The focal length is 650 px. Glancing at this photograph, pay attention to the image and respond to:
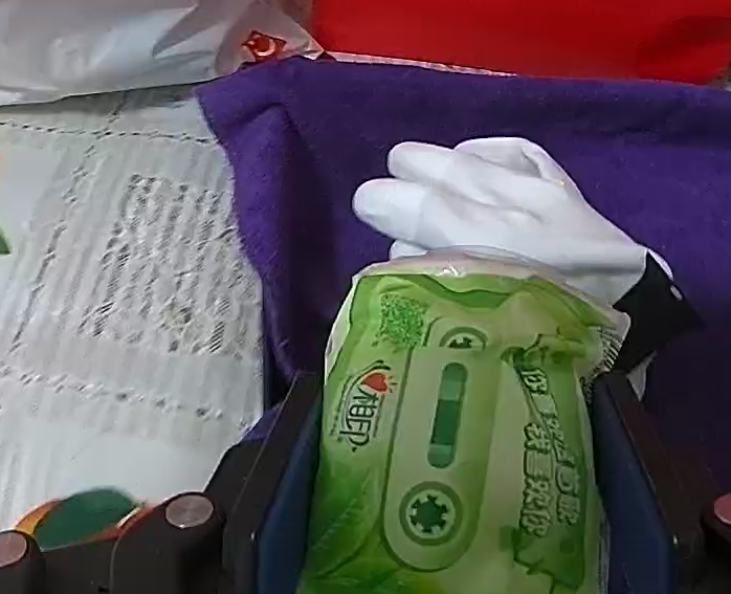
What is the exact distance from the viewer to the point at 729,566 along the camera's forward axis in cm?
6.6

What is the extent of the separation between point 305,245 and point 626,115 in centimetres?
16.0

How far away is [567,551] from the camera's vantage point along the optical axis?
9.0 cm

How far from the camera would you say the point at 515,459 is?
0.094 m

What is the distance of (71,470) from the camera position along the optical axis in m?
0.195

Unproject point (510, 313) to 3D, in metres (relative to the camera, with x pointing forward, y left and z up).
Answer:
(0.108, -0.025, -0.003)

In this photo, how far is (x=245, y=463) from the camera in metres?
0.093

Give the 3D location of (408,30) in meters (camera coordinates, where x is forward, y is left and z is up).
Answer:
(0.299, -0.019, 0.131)

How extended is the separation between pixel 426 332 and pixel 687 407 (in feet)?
0.510

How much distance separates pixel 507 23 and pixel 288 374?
0.668ft

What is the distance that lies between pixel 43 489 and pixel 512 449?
168 mm

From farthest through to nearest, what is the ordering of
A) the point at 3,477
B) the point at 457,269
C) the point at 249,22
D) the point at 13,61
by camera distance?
the point at 249,22 > the point at 13,61 > the point at 3,477 > the point at 457,269

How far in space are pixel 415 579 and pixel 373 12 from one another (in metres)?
0.275

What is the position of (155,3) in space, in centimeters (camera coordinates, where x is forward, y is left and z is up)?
(23.9, 9.2, 11.8)

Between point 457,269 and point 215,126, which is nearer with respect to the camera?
point 457,269

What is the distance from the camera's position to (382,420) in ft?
0.323

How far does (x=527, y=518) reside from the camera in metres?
0.090

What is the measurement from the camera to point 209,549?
0.077 meters

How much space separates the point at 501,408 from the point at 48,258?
20.6cm

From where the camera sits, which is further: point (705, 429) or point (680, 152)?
point (680, 152)

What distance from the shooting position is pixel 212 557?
0.253 ft

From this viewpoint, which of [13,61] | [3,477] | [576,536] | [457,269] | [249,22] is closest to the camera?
[576,536]

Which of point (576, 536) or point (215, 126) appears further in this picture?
point (215, 126)
